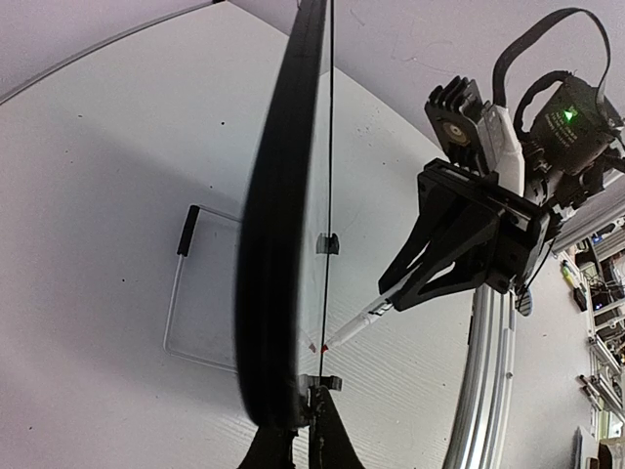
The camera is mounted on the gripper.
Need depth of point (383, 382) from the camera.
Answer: ~341 millimeters
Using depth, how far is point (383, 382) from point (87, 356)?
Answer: ~303 millimeters
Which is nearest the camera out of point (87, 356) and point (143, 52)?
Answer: Point (87, 356)
